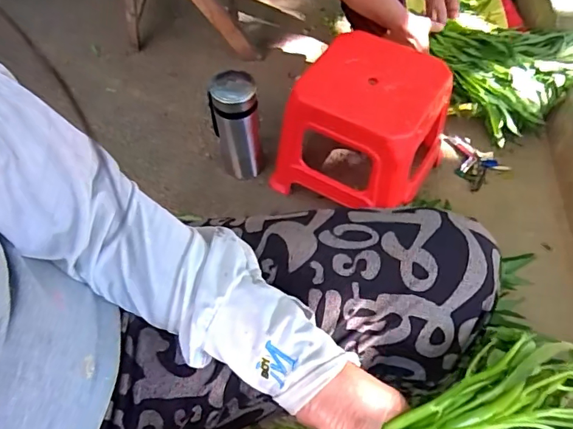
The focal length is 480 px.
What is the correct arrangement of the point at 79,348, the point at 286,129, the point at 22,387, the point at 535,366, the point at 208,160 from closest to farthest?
the point at 22,387, the point at 79,348, the point at 535,366, the point at 286,129, the point at 208,160

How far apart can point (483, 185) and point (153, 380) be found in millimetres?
819

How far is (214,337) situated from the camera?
1.186ft

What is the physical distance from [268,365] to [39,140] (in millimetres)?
217

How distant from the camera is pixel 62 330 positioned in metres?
0.32

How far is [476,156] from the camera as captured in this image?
1.02 metres

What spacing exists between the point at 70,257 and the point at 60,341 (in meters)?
0.06

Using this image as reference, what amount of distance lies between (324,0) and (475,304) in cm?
114.2

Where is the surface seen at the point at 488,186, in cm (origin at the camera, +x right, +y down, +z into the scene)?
(41.5, -5.7, 99.3)

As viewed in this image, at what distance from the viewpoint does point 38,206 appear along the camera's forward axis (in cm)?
31.1

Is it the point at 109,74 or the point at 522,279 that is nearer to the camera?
the point at 522,279

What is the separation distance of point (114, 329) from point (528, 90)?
95.9 centimetres

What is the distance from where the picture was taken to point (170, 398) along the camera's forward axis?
382mm

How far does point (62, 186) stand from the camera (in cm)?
31.1

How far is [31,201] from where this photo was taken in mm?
305

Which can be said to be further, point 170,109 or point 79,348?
point 170,109

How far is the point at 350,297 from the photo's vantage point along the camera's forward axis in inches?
15.29

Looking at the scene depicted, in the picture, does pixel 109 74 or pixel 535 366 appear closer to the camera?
pixel 535 366

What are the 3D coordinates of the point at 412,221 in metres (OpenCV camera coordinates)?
(0.108, 0.006, 0.418)

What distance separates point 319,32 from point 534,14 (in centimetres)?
53.6

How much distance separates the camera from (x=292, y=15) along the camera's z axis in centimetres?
130.3

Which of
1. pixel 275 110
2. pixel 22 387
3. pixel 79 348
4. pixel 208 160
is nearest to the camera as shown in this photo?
pixel 22 387

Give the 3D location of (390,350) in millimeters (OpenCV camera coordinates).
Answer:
(86, 113, 403)
